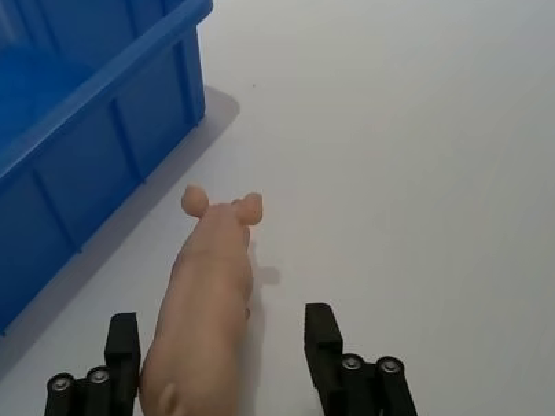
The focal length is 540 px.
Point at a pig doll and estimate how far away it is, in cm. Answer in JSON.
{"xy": [188, 389], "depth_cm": 16.1}
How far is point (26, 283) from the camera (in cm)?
22.4
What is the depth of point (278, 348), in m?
0.21
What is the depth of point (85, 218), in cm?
24.2
